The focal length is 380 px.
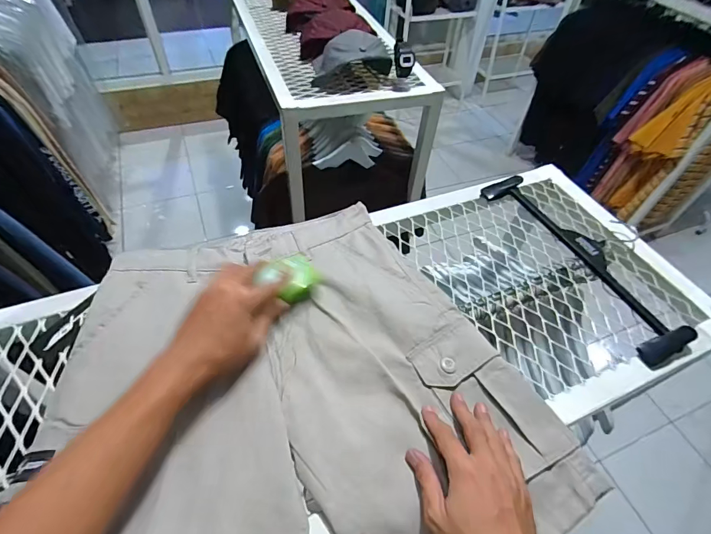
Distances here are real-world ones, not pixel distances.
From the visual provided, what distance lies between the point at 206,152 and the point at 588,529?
2620mm

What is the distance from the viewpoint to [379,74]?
3.024 feet

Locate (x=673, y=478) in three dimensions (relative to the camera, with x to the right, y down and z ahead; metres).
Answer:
(1.187, 0.790, 1.417)

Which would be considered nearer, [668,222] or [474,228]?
[474,228]

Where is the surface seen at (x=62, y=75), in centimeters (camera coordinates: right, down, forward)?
(-127.2, -83.3, 165.1)

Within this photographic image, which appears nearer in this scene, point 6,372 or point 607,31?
point 6,372

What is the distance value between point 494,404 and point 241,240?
0.404 metres

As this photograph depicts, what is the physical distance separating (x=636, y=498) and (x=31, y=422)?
1.795 meters

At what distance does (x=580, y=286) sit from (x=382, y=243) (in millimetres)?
297

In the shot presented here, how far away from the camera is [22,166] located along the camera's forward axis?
1218 millimetres

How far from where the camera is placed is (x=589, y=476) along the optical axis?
0.379 metres

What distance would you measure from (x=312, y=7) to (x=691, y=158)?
1.654 metres

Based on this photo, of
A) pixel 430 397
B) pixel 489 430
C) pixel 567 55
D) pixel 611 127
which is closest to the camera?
pixel 489 430

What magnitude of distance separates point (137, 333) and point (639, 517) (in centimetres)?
172.4

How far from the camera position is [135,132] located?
2294mm

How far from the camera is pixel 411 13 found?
7.806 feet

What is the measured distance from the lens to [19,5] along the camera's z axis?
4.749ft

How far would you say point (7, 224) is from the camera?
102.2cm

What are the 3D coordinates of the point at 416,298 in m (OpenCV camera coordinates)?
(0.081, 0.042, 0.506)

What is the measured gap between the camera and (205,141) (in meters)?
2.439

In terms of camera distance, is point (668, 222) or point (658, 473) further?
point (668, 222)

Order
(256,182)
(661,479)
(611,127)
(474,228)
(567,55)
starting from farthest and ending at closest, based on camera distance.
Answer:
(567,55)
(611,127)
(661,479)
(256,182)
(474,228)

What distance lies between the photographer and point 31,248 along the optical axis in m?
1.073
